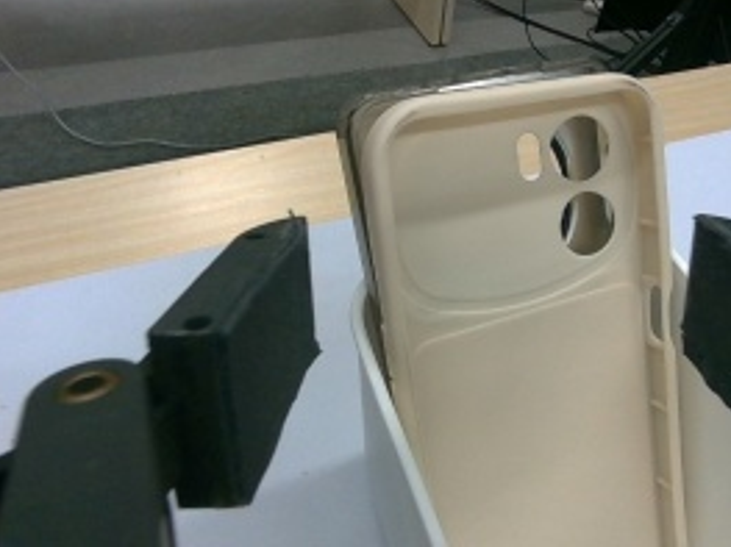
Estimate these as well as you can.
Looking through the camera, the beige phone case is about 161 millimeters away.
